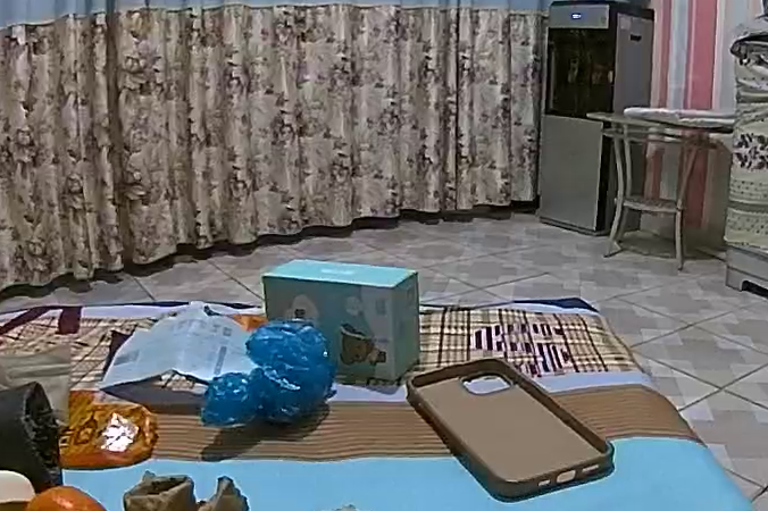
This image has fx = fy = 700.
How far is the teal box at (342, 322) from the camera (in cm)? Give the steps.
Physical size ≈ 11.3 cm
Opposite edges: (269, 316), (418, 329)
Size in the image = √((418 − 269)² + (329 − 316)²) = 150 px
Depth = focal length × physical size / size in the image = 700 × 11.3 / 150 = 52.7 cm
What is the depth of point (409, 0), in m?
2.637
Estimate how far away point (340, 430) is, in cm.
42.4
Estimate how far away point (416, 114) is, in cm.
285.7
